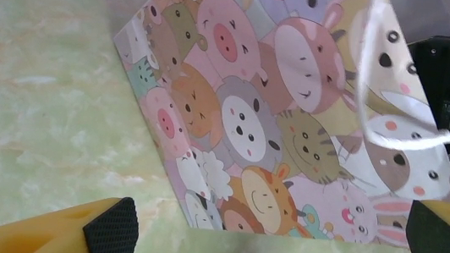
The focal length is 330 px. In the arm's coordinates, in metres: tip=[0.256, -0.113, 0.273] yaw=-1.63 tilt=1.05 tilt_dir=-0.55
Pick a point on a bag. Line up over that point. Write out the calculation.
Bag: at (276, 82)
Going straight down, the gripper lands at: (79, 203)
Offset right in the picture ≈ 0.052 m
Offset up in the picture ≈ 0.066 m
Picture right, in the arm's axes = (cos(yaw), sin(yaw)) = (cos(-1.63), sin(-1.63)) = (-0.059, -0.998)
Picture up, in the arm's axes = (-sin(yaw), cos(yaw)) = (0.998, -0.059)
Move = offset right * picture right + offset up * picture up = 0.052 * (-0.059, -0.998) + 0.066 * (0.998, -0.059) = (0.063, -0.056) m
New position = tip + move = (0.256, -0.113) + (0.063, -0.056) = (0.319, -0.169) m
Length of the move = sqrt(0.063^2 + (-0.056)^2) = 0.084 m
Lined up already (within 0.02 m)? 0.084 >= 0.02, so no
